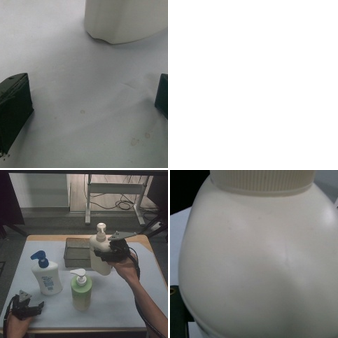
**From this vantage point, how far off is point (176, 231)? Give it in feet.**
roughly 1.4 feet

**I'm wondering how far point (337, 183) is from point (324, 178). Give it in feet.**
roughly 0.4 feet

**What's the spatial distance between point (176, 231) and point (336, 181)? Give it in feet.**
roughly 4.7 feet

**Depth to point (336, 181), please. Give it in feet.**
roughly 4.5 feet

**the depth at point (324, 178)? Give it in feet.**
roughly 4.5 feet

